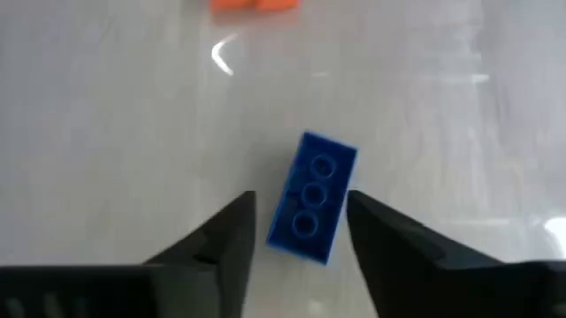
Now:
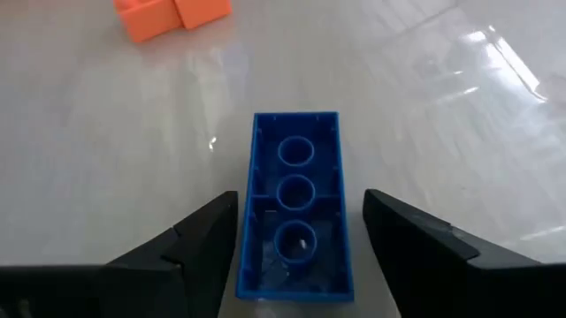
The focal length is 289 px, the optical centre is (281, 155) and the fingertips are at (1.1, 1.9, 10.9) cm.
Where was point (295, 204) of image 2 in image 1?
[311, 201]
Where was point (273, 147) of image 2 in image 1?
[309, 159]
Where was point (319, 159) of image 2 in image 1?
[335, 178]
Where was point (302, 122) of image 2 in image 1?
[333, 148]
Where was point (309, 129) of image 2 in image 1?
[336, 154]
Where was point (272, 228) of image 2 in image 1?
[294, 211]
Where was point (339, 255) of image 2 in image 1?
[326, 241]
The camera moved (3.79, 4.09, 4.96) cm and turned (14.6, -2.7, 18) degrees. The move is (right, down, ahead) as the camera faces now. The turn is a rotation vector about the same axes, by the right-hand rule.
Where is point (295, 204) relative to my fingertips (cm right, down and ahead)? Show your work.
Same point in image 1: (311, 201)
Lens distortion: small
Without the rotation = (311, 201) rotated by (-14.6, 2.7, -18) degrees = (353, 266)
Parallax in y = 266 - 204 = 62 px
Pixels from centre = 266 - 155 = 111 px
Depth = (focal length × move down - pixels from centre × move ahead) / parallax = (289 × 4.09 - 111 × 4.96) / 62 = (1182.01 - 550.56) / 62 = 631.45 / 62 = 10.2 cm
Right of the camera = (x - centre x) × depth / focal length = (295 - 281) × 10.2 / 289 = 0.5 cm
Down from the camera = (y - centre y) × depth / focal length = (204 - 155) × 10.2 / 289 = 1.7 cm
From the fingertips = (right, down, depth) - fingertips = (0.5, 1.7, 10.2) - (1.1, 1.9, 10.9) = (-0.6, -0.2, -0.7) cm
Between the fingers? yes
